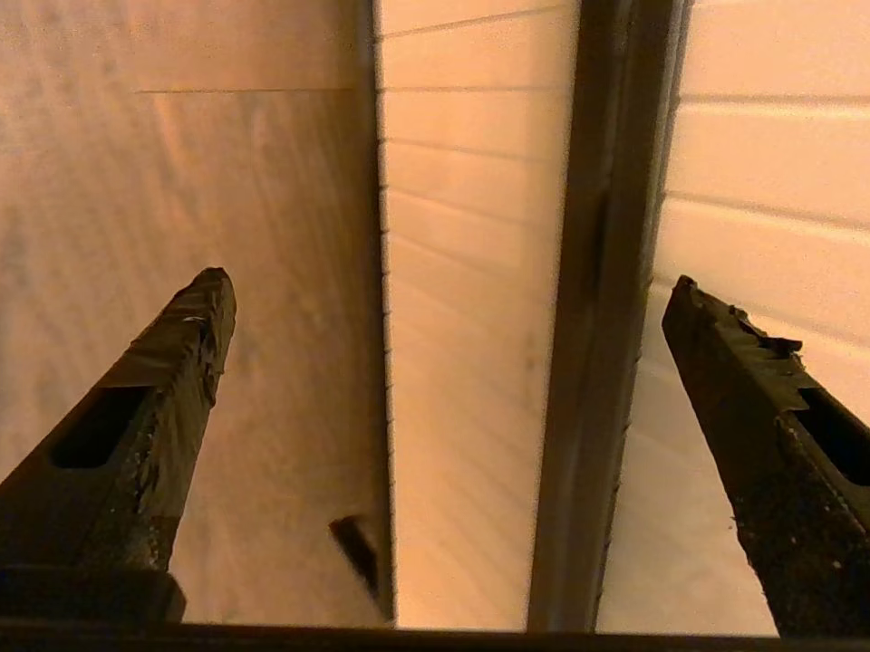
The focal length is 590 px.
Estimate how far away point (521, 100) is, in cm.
18.1
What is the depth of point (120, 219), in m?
0.338
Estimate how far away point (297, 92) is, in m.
0.363
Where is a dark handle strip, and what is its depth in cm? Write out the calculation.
Pixel: (599, 318)
Edges: (553, 309), (642, 321)
Span in pixels = √((642 − 553)² + (321 − 309)²) = 90 px
Actual span ≈ 2.5 cm
Depth = focal length × actual span / span in pixels = 590 × 2.5 / 90 = 16.4 cm
